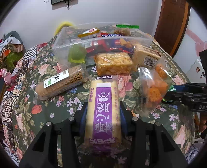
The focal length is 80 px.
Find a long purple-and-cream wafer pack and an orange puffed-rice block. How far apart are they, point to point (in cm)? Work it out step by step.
Long purple-and-cream wafer pack: at (103, 105), depth ≈ 9.7 cm
Orange puffed-rice block: at (113, 65), depth ≈ 14.6 cm
Difference in the image plane ≈ 6.6 cm
Depth difference = 14.6 − 9.7 = 4.9 cm
Total distance = √(difference in the image plane² + depth difference²) = √(6.6² + 4.9²) = 8.2 cm
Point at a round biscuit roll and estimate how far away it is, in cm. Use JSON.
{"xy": [60, 82], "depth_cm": 12.9}
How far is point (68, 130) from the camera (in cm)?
5.7
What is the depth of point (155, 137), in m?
0.048
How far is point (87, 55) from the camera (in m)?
0.164
